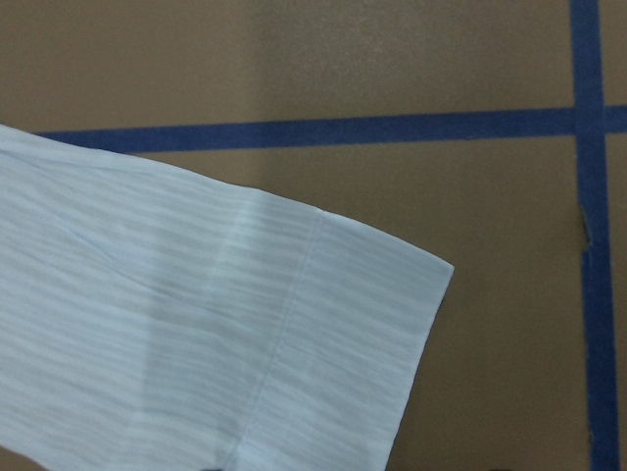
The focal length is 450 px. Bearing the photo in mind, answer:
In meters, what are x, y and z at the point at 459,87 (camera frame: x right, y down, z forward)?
(0.053, -0.053, 0.164)

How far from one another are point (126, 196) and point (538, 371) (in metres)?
0.162

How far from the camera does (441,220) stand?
6.38 inches

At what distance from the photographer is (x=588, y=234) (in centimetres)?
15.7

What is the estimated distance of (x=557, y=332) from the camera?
0.513ft

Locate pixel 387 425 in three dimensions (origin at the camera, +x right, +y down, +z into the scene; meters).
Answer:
(0.025, 0.067, 0.158)

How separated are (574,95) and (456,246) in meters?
0.068

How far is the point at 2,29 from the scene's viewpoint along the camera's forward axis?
18.2cm

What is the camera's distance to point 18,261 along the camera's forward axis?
17.5cm

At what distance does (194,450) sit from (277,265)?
7.3cm

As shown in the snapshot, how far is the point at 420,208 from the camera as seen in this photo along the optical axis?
0.535 ft

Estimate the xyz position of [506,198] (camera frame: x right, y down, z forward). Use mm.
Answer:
(68, -13, 160)

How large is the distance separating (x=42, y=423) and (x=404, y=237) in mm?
152

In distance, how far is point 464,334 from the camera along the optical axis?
15.9 centimetres

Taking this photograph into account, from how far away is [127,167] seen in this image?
6.81 inches

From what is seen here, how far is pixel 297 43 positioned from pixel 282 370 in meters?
0.121

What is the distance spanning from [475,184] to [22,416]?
0.623 feet

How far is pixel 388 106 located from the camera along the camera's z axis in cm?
16.6
